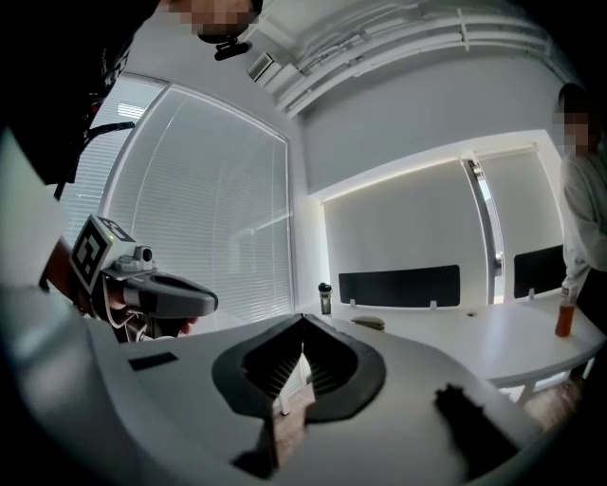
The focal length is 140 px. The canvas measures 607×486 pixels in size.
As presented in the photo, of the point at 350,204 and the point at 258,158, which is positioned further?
the point at 350,204

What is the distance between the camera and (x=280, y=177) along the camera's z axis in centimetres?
121.1

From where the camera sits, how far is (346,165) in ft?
3.892

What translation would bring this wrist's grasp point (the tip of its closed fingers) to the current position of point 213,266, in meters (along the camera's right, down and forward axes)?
(-0.510, 0.079, 0.620)

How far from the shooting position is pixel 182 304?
11.0 cm

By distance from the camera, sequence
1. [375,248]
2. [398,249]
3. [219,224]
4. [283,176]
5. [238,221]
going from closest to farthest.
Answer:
[219,224], [238,221], [398,249], [375,248], [283,176]

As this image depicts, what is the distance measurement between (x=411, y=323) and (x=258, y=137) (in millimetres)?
1753

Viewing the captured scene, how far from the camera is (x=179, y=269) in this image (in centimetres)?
59.4

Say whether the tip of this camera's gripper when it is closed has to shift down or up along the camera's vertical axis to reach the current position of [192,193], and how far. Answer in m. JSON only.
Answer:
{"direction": "up", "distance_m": 0.344}

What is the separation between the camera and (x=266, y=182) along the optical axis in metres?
1.090

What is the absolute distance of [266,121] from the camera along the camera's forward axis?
1.162 m

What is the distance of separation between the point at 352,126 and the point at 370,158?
0.502 metres

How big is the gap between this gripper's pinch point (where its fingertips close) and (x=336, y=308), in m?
1.042

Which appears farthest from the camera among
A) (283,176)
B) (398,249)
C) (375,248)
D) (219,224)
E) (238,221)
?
(283,176)

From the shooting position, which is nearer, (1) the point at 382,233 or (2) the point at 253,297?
(2) the point at 253,297

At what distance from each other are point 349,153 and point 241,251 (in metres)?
1.248

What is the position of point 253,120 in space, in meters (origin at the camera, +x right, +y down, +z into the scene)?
(-0.480, -1.147, 1.052)

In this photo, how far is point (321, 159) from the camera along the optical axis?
1.373 m

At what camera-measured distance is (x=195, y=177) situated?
0.704 m

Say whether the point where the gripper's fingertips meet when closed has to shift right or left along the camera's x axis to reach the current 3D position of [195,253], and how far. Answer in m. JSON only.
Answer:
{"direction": "left", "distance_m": 0.586}

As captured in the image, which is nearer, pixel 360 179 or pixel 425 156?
pixel 425 156

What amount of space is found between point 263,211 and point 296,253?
427 mm

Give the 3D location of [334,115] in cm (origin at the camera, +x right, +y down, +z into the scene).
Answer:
(34.5, -151.2, 134.8)

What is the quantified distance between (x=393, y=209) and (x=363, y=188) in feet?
1.112

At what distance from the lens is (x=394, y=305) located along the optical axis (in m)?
0.807

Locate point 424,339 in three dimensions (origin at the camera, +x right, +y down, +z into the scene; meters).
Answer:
(0.478, 0.387, 0.409)

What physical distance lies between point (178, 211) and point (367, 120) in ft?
5.668
